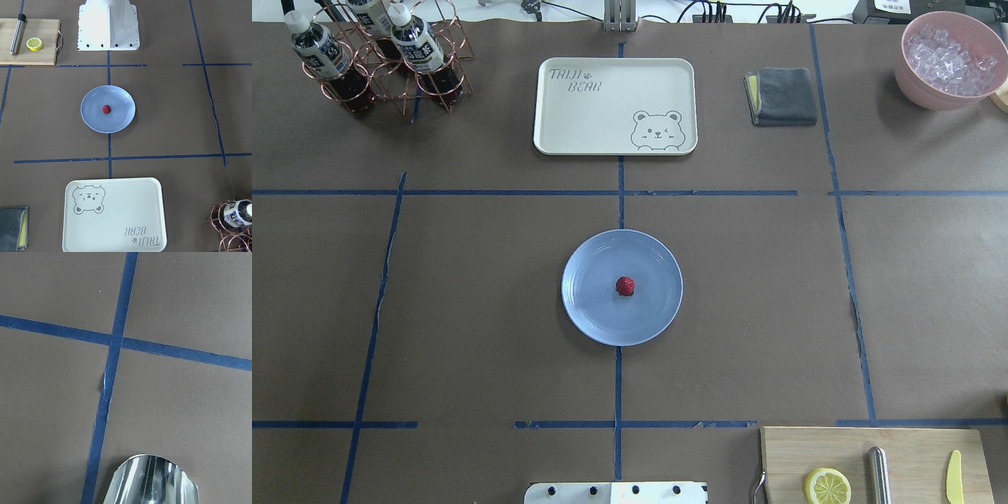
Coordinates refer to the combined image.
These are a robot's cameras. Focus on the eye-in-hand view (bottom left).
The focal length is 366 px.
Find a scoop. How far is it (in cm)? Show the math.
Pixel: (147, 499)
Opposite edges: (105, 494), (197, 494)
Apparent size = 197 - 105 = 92 px
Real size ~ 7.8 cm
Distance from the camera = focal length * real size / apparent size = 366 * 7.8 / 92 = 31.0 cm
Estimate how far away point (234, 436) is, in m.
0.321
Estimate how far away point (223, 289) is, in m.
0.328
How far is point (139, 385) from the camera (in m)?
0.322
